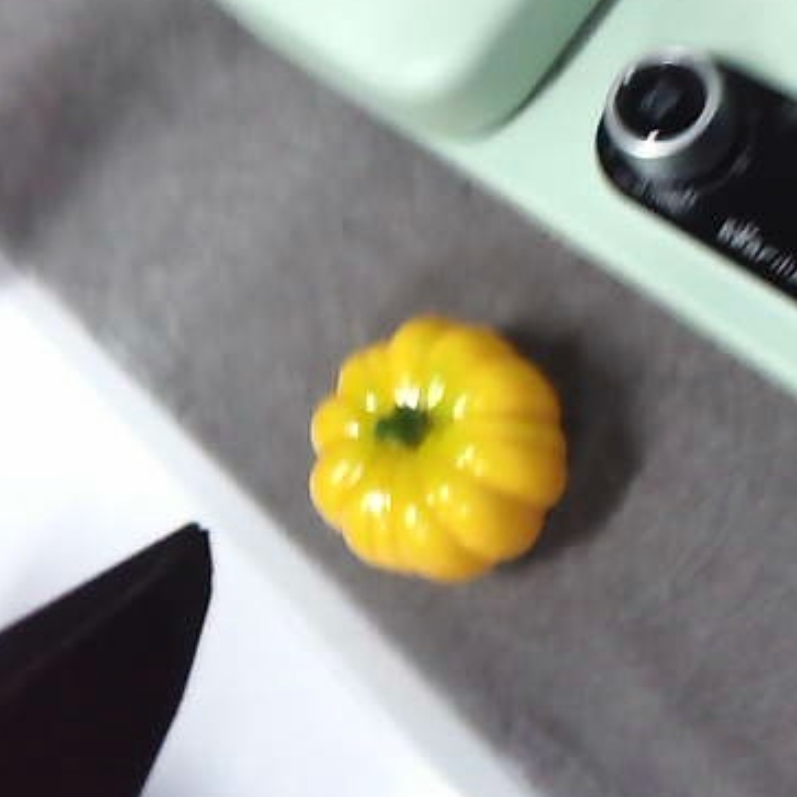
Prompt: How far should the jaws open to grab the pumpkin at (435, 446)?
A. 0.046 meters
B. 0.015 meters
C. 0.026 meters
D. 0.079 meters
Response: D

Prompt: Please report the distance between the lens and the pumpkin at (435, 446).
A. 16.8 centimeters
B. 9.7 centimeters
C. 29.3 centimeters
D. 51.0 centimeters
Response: C

